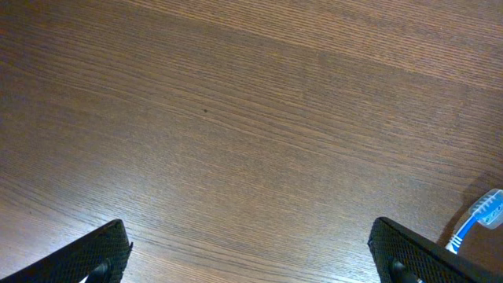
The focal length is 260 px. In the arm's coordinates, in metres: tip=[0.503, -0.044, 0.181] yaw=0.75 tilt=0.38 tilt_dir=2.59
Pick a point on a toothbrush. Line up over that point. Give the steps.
Toothbrush: at (486, 209)
Spot straight below the gripper: (269, 157)
Gap right in the picture ~ 0.215 m
Gap up in the picture ~ -0.045 m
Picture right, in the arm's axes = (cos(yaw), sin(yaw)) = (cos(0.75), sin(0.75)) = (0.732, 0.682)
Picture up, in the arm's axes = (-sin(yaw), cos(yaw)) = (-0.682, 0.732)
Move = gap right * picture right + gap up * picture up = 0.215 * (0.732, 0.682) + (-0.045) * (-0.682, 0.732) = (0.188, 0.114) m
Goal = tip + move = (0.503, -0.044) + (0.188, 0.114) = (0.691, 0.070) m
Length of the move = sqrt(0.188**2 + 0.114**2) = 0.220 m
Already lined up (within 0.02 m)? 0.220 >= 0.02, so no
